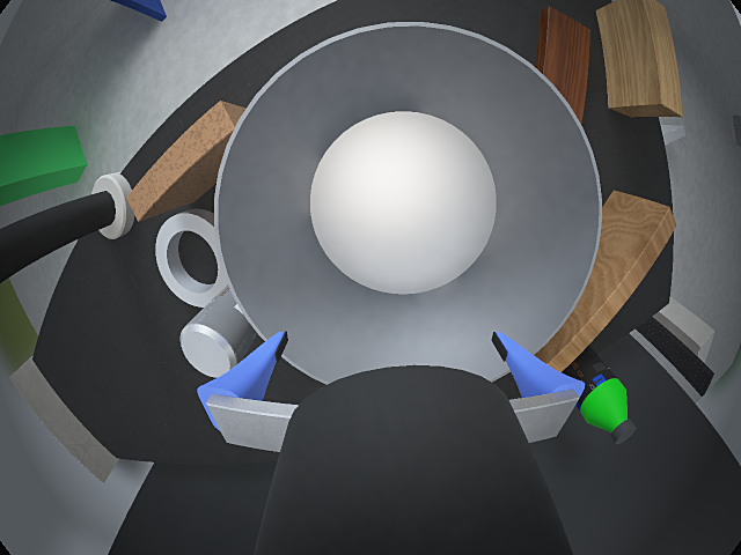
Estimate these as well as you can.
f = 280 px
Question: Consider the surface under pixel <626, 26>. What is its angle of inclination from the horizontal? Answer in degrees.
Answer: ~90 degrees.

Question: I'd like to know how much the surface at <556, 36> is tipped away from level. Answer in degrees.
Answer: ~0 degrees.

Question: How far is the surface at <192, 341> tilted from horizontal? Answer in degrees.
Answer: ~0 degrees.

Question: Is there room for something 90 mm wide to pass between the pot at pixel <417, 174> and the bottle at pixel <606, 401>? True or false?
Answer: True.

